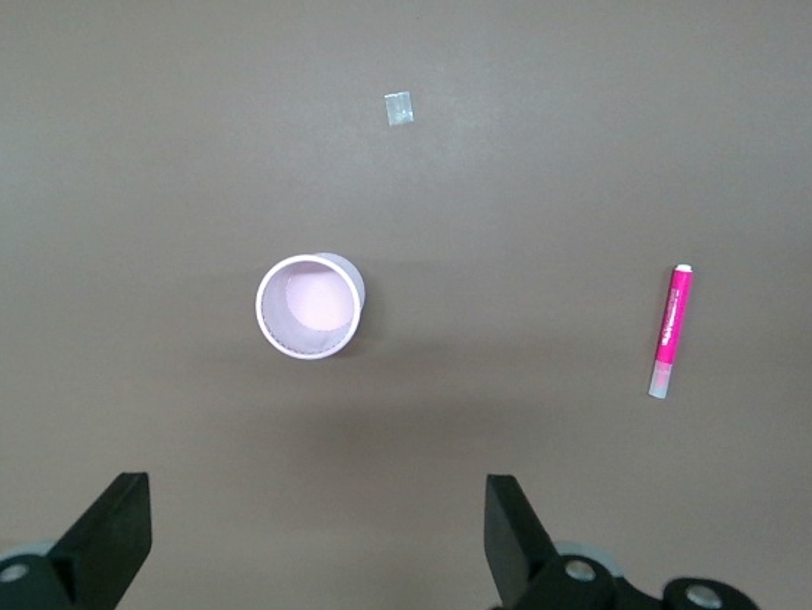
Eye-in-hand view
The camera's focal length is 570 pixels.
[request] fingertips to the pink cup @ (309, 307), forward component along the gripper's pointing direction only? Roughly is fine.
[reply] 41 centimeters from the fingertips.
